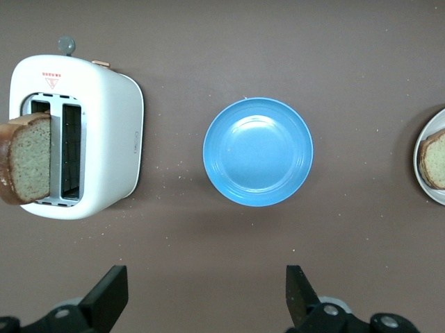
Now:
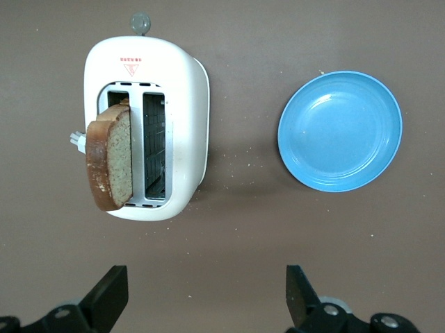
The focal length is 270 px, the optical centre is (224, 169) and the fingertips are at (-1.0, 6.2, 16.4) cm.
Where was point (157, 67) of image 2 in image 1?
[75, 82]
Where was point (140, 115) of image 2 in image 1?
[59, 123]
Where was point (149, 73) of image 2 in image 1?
[68, 87]
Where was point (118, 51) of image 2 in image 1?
[41, 67]
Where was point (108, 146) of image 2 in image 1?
[12, 145]
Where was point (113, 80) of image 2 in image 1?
[36, 90]
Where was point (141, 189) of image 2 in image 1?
[57, 189]
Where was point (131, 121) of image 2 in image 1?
[51, 128]
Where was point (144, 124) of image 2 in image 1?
[63, 131]
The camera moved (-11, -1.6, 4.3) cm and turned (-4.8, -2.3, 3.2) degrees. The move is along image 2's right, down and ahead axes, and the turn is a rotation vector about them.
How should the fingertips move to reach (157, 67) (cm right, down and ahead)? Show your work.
In image 1: (75, 82)
Lens distortion: small
With the camera's turn undone = (75, 82) rotated by (4.8, 2.3, -3.2) degrees = (79, 67)
Parallax in x = 79 − 157 = -78 px
Pixels from centre = 79 − 224 = -145 px
Depth = (focal length × move right − pixels from centre × move ahead) / parallax = (270 × (-11) − (-145) × 4.3) / (-78) = (-2970 − (-623.5)) / (-78) = -2346.5 / (-78) = 30.1 cm
Right of the camera ≈ -7.6 cm
Down from the camera ≈ -11.5 cm
From the fingertips = (right, down, depth) − fingertips = (-7.6, -11.5, 30.1) − (-1.0, 6.2, 16.4) = (-6.6, -17.7, 13.7) cm
Between the fingers? no
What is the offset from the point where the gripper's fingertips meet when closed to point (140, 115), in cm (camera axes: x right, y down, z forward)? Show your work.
In image 1: (59, 123)
Lens distortion: small
With the camera's turn undone = (59, 123) rotated by (4.8, 2.3, -3.2) degrees = (68, 110)
Parallax in x = 68 − 140 = -72 px
Pixels from centre = 68 − 224 = -156 px
Depth = (focal length × move right − pixels from centre × move ahead) / parallax = (270 × (-11) − (-156) × 4.3) / (-72) = (-2970 − (-670.8)) / (-72) = -2299.2 / (-72) = 31.9 cm
Right of the camera ≈ -10.1 cm
Down from the camera ≈ -6.4 cm
From the fingertips = (right, down, depth) − fingertips = (-10.1, -6.4, 31.9) − (-1.0, 6.2, 16.4) = (-9.1, -12.6, 15.5) cm
Between the fingers? no
